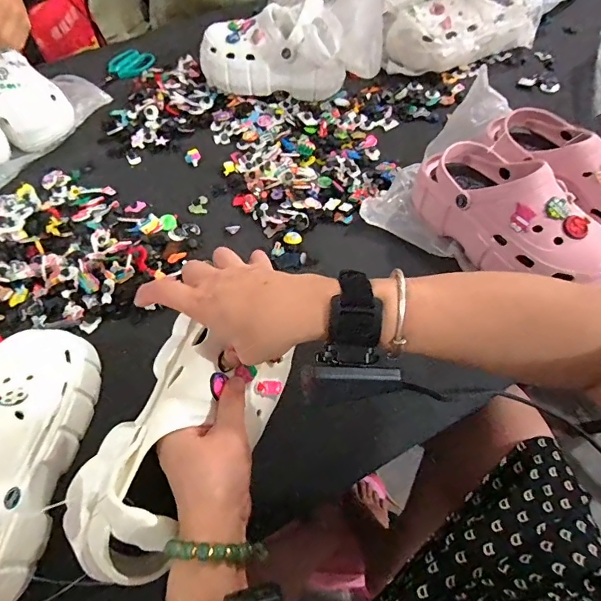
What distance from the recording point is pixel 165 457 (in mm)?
315

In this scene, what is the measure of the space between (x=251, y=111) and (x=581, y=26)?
0.69 m

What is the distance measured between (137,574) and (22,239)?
471 mm

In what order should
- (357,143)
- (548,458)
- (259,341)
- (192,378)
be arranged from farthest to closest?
(357,143), (548,458), (192,378), (259,341)

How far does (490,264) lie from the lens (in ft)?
1.63

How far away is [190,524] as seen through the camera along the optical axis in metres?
0.29

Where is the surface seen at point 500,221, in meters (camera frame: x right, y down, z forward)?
(0.224, -0.089, 0.463)

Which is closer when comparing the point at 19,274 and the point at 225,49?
the point at 19,274

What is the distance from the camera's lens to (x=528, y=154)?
0.52 m

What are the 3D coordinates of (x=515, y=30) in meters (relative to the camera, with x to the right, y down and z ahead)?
(0.391, -0.492, 0.747)

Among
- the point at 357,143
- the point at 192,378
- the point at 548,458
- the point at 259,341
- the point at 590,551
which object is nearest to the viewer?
the point at 259,341

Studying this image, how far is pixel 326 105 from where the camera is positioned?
70.9 centimetres

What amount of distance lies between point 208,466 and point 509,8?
86.5 cm

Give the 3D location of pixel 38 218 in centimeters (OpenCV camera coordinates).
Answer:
(-36.8, -11.6, 60.5)

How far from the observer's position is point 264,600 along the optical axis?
0.812ft

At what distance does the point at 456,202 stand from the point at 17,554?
1.797ft

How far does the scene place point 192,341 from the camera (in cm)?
36.9

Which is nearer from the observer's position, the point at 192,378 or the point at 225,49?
the point at 192,378

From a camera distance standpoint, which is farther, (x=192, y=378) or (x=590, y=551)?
(x=590, y=551)

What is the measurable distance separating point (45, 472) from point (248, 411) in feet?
0.64

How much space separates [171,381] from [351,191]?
390 mm

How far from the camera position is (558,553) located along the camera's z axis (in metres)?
0.48

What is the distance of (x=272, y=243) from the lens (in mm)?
569
